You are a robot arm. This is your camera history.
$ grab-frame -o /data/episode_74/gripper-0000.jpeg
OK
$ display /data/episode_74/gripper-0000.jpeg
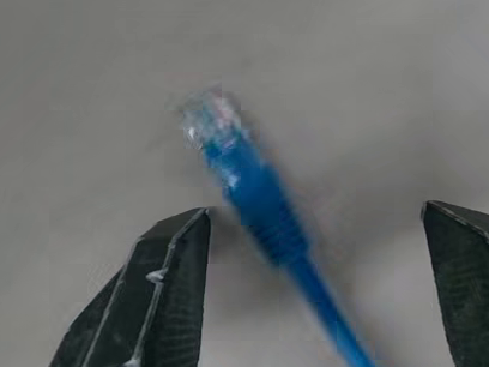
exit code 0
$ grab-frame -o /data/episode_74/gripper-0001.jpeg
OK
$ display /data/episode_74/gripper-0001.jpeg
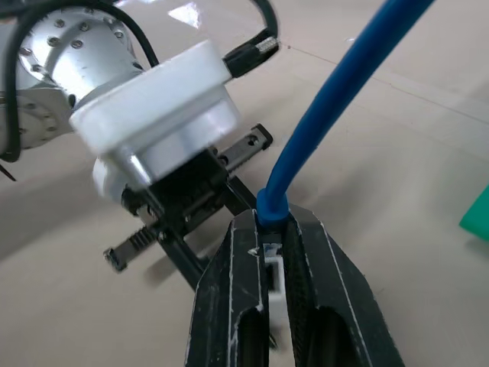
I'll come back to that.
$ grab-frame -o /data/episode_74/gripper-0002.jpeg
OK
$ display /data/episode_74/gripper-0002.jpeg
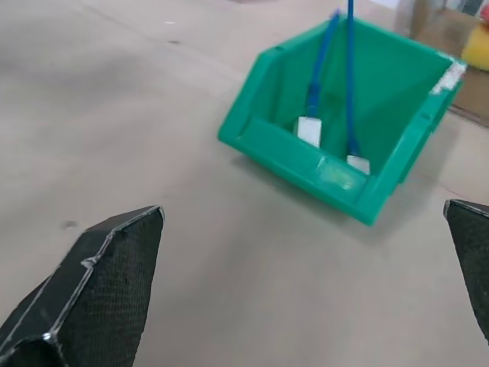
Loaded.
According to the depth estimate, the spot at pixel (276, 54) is 25.7 cm from the camera.
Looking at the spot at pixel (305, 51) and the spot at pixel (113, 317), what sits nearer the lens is the spot at pixel (113, 317).
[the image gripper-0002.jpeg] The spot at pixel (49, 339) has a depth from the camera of 5.8 cm.
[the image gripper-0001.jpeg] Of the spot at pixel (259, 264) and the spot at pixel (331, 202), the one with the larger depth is the spot at pixel (331, 202).
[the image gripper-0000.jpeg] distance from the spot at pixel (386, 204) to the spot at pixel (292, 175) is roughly 2.3 cm
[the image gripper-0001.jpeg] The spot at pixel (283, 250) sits 8.2 cm from the camera.
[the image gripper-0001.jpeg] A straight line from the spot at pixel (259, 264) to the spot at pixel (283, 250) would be 1.7 cm long.
